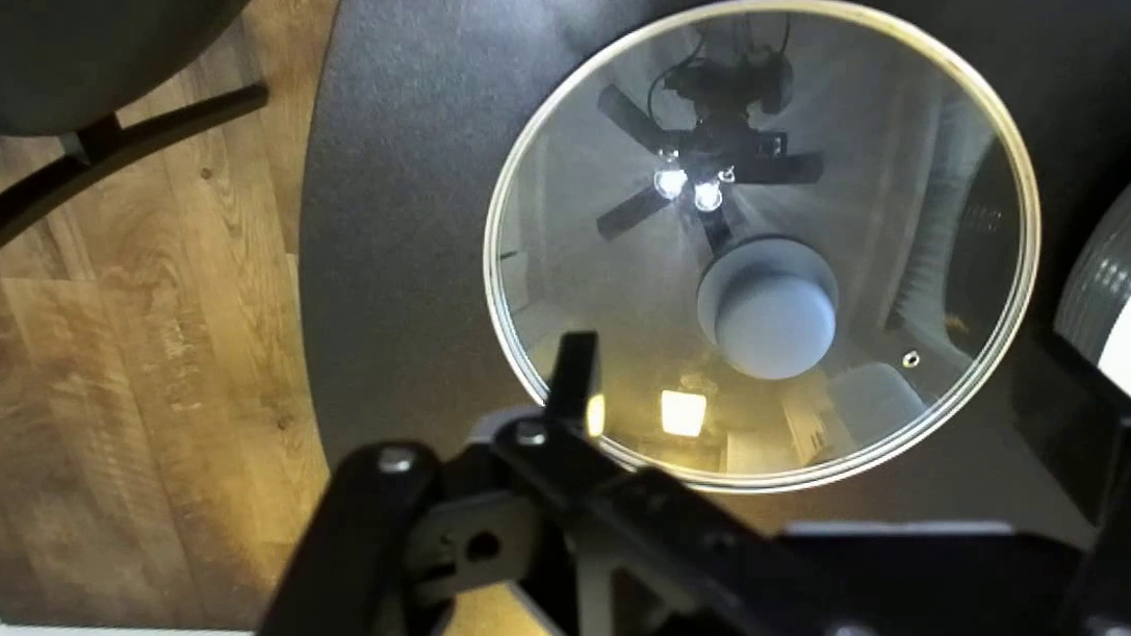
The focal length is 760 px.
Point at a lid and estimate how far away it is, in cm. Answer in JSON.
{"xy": [762, 245], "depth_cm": 34.3}
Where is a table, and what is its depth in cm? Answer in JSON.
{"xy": [403, 255], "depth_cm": 36.9}
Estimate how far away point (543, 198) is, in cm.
35.5
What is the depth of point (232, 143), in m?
1.068
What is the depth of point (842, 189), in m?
0.354
